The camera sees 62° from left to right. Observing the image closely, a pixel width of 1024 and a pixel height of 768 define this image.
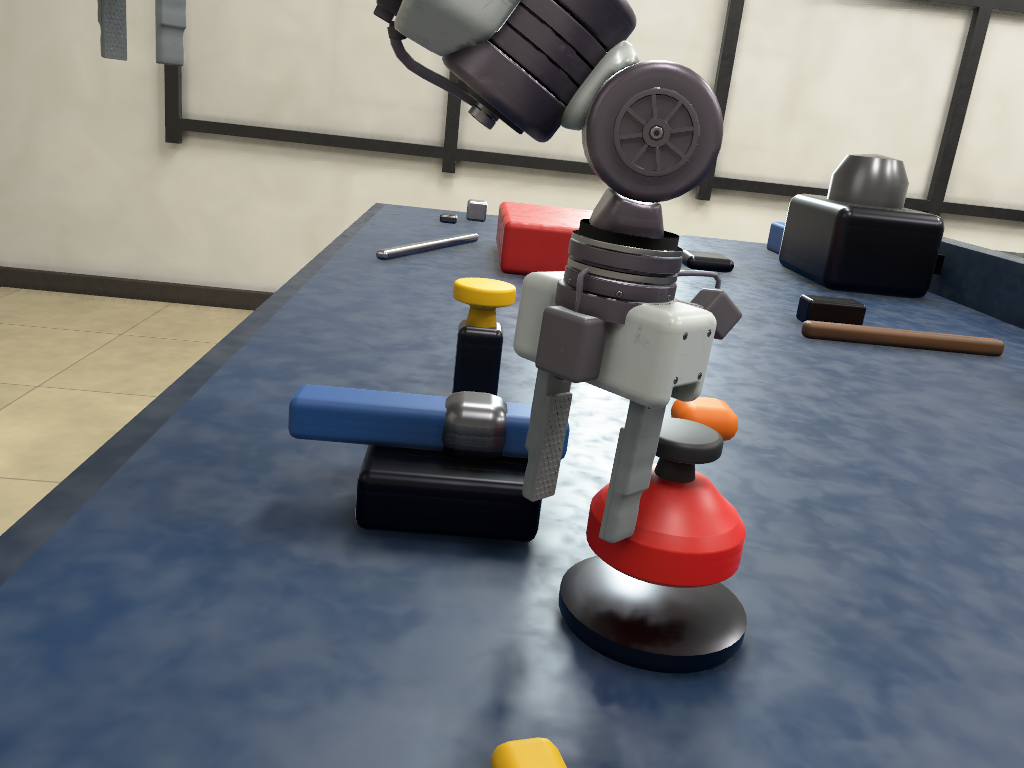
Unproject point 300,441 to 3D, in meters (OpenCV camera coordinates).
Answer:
(-0.198, 0.054, 0.797)

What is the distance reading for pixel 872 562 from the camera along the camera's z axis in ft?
2.25

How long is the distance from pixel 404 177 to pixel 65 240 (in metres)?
1.89

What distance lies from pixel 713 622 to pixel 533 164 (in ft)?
13.90

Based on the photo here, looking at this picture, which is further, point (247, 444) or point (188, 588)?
point (247, 444)

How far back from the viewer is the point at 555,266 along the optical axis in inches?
68.81

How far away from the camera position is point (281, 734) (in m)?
0.43

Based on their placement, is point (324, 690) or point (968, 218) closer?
point (324, 690)

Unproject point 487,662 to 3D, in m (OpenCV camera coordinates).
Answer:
(-0.015, 0.166, 0.506)

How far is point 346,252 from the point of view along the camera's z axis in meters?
1.80

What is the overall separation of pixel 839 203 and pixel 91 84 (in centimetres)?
397.7

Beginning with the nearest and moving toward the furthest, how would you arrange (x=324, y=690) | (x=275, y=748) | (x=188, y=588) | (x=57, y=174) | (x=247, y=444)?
(x=275, y=748), (x=324, y=690), (x=188, y=588), (x=247, y=444), (x=57, y=174)

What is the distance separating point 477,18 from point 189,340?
3931mm

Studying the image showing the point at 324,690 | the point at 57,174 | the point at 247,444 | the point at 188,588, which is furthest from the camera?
the point at 57,174

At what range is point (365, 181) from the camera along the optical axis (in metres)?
4.62

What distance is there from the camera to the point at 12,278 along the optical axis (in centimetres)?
460.5

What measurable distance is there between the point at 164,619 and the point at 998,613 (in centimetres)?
58.1

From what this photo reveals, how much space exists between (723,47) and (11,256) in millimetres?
3994

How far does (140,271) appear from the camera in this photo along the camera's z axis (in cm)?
472.0

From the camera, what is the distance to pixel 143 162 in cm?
454.6

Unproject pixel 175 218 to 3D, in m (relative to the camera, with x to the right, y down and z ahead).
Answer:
(-1.835, -0.903, 4.640)

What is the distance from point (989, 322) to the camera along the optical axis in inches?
72.10

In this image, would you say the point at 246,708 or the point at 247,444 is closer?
the point at 246,708
